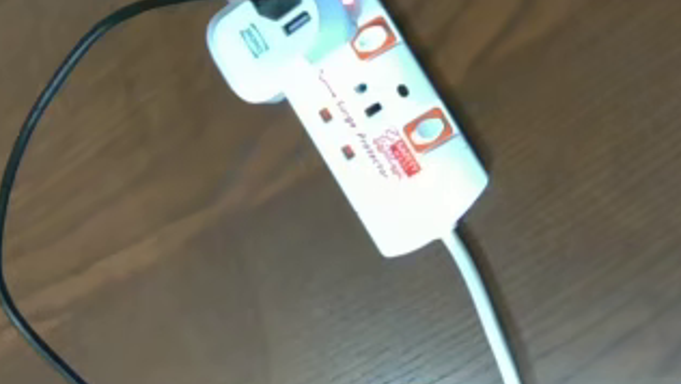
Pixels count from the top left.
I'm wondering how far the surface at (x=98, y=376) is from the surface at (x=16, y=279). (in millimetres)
84 millimetres

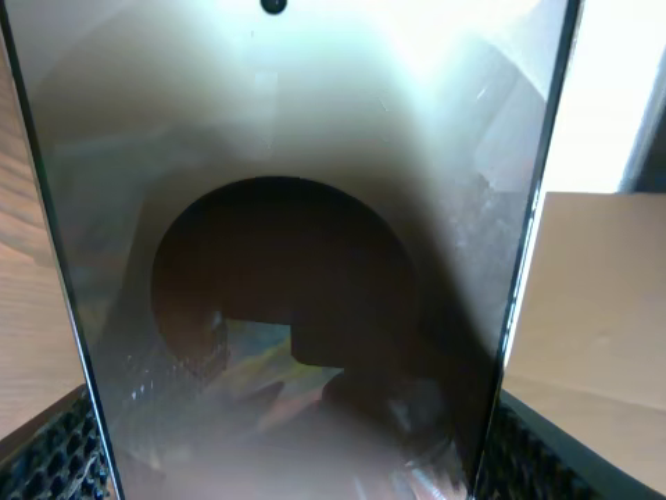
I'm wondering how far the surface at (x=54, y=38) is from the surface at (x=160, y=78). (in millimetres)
16 millimetres

